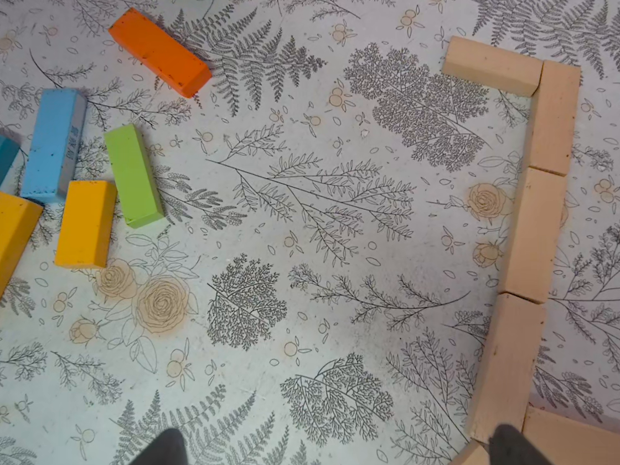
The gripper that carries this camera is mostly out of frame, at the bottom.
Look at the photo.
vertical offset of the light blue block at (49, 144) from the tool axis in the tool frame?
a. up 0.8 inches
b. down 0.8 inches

a

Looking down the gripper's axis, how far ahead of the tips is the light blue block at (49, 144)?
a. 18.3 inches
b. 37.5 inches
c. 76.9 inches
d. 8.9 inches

d

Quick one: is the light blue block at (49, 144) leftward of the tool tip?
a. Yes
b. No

a

